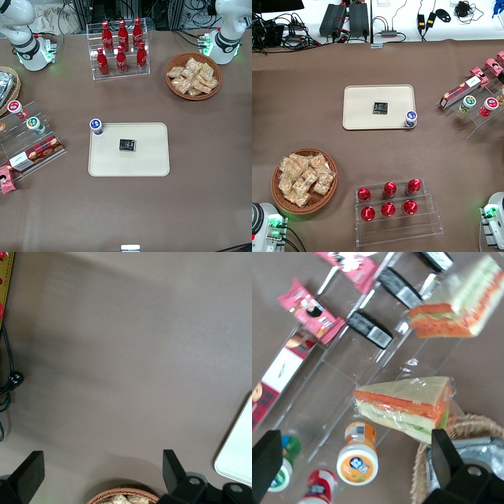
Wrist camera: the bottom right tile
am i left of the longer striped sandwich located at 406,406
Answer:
yes
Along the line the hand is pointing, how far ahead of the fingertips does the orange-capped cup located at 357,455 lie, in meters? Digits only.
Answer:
0.170
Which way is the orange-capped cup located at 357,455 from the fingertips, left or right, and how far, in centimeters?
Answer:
1.5 to the left
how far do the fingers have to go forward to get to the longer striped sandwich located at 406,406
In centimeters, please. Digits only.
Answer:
17.1
